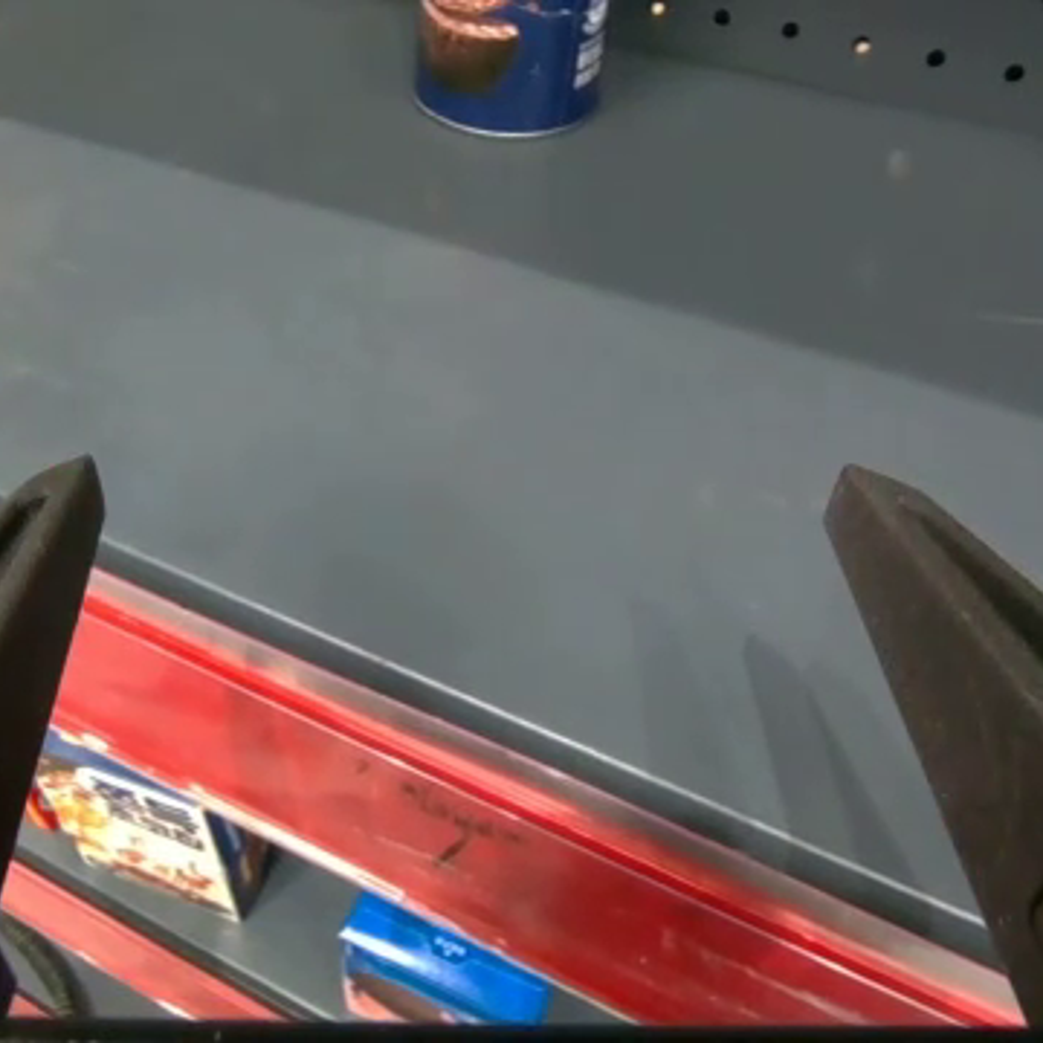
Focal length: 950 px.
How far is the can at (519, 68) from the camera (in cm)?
31.1
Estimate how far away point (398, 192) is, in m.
0.295
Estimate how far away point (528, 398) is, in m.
0.244
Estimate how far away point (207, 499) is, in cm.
22.2
